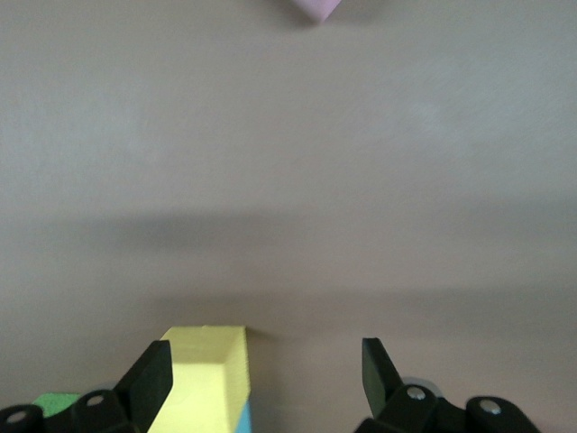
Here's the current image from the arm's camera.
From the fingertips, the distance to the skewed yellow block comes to 104mm.
